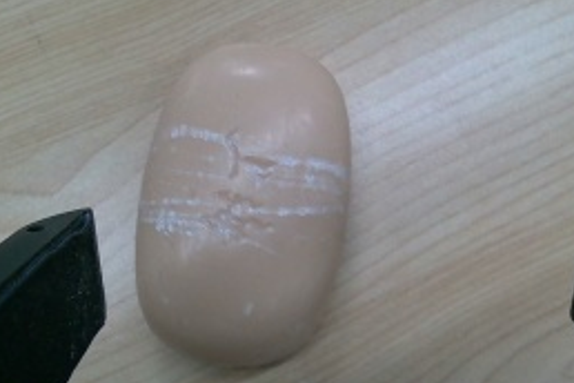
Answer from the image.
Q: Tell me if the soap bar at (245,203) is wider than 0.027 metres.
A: Yes
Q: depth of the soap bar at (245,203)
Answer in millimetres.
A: Estimated at 126 millimetres.
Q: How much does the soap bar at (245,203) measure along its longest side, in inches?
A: It's 3.6 inches long.
